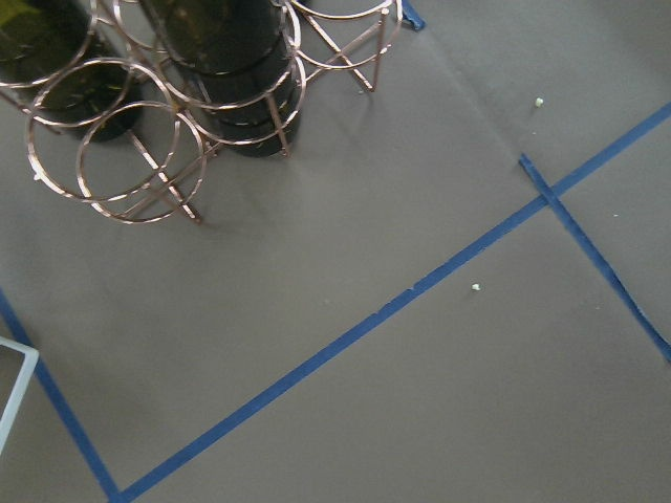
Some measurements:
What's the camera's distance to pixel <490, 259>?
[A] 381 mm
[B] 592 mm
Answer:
A
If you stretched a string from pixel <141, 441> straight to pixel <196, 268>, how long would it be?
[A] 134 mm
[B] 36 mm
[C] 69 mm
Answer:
A
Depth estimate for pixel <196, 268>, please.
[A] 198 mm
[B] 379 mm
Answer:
B
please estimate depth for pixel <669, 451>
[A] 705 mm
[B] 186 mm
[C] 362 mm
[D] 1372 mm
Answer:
C
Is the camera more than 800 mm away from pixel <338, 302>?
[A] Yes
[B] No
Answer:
B
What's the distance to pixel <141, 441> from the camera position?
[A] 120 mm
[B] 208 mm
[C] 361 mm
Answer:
C
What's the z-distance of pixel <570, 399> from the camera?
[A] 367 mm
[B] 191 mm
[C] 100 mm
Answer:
A
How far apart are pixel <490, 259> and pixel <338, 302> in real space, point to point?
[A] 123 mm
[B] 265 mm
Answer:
A
